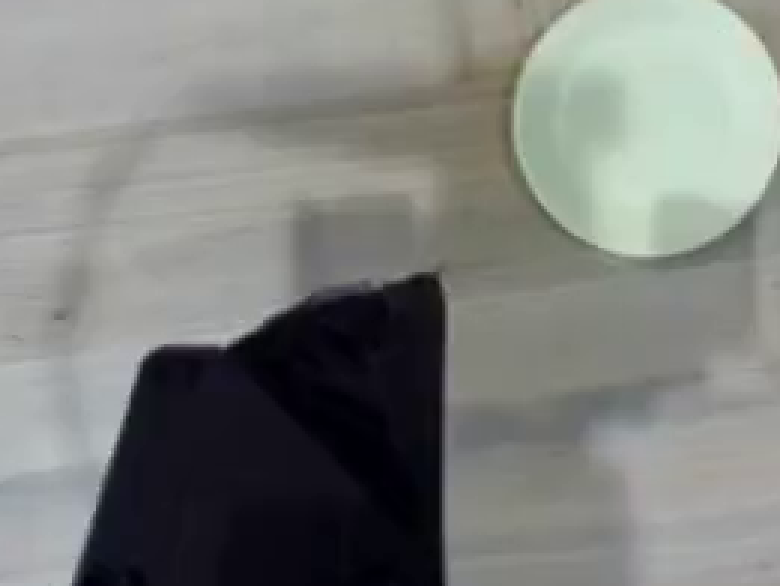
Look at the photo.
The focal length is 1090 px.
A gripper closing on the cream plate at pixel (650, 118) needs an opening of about 12 centimetres.
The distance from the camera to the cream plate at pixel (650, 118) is 46 centimetres.
